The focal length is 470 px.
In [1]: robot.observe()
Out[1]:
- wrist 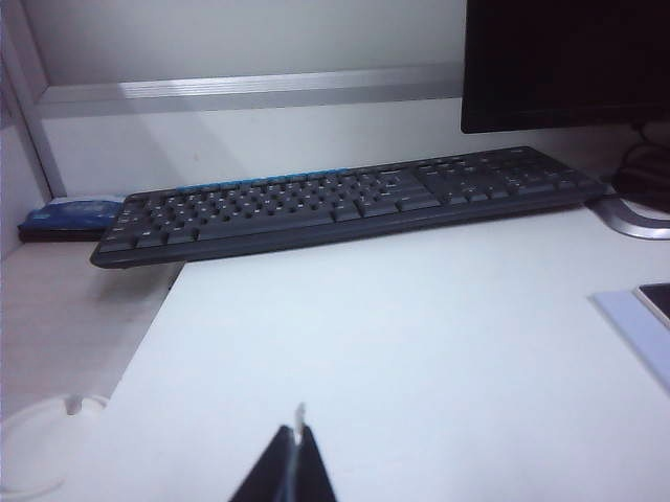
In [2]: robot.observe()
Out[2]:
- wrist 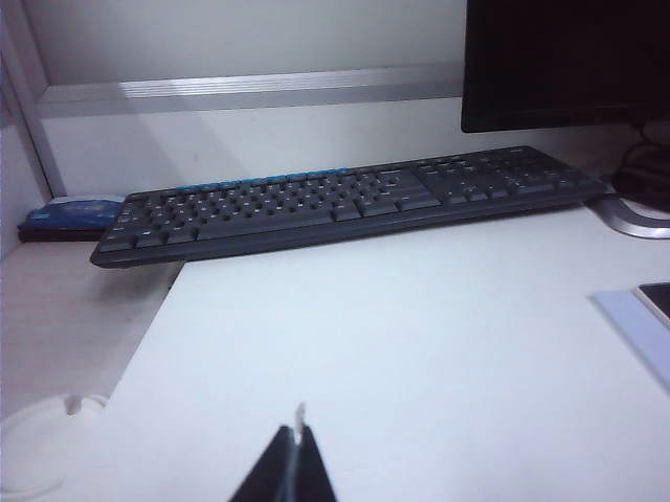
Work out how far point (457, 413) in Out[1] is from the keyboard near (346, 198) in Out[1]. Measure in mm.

The distance is about 241 millimeters.

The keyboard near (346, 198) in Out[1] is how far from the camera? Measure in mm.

Its depth is about 434 millimeters.

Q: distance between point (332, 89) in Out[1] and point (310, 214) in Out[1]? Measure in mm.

My estimate is 213 millimeters.

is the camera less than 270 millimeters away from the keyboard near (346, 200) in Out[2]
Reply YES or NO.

NO

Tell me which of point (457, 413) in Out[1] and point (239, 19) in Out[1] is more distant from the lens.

Point (239, 19) in Out[1] lies farther out.

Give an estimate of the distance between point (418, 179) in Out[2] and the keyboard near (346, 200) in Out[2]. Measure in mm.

Around 82 millimeters, point to point.

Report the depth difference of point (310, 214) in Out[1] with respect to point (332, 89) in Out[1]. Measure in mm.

Depth difference is -144 millimeters.

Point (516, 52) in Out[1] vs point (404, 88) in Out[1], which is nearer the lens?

Point (516, 52) in Out[1], it seems.

